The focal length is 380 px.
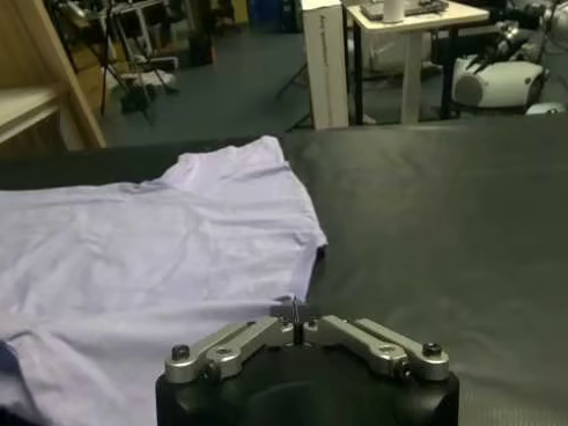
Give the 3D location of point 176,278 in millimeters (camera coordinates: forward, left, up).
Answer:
(349, 100, -61)

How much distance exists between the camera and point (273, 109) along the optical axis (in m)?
3.139

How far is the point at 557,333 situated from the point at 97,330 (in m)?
0.323

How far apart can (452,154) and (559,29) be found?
1.126 meters

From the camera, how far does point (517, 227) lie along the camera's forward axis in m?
0.352

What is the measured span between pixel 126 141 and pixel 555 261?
10.295 ft

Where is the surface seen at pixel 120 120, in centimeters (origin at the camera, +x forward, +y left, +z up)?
(348.2, 150.9, 84.8)

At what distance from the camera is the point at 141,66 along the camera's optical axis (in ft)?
14.821

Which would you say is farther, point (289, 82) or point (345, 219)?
point (289, 82)

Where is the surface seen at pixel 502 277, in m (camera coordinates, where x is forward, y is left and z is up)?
(0.308, -0.176, -0.052)

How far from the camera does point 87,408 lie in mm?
237

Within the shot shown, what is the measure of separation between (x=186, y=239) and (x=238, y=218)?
60mm

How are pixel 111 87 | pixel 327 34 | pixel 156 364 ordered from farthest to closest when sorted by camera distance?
pixel 111 87, pixel 327 34, pixel 156 364

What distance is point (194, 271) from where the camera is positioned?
1.160 ft

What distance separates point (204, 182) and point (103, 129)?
3.309 metres

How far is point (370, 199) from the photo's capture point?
41.8cm

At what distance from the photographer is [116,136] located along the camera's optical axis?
3170 millimetres

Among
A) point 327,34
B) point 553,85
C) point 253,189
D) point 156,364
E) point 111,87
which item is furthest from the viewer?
point 111,87

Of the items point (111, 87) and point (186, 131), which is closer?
point (186, 131)

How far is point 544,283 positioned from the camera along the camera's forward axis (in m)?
0.298

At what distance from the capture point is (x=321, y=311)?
0.991 ft

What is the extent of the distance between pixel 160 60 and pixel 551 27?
4.534 m

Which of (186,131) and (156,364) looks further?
(186,131)
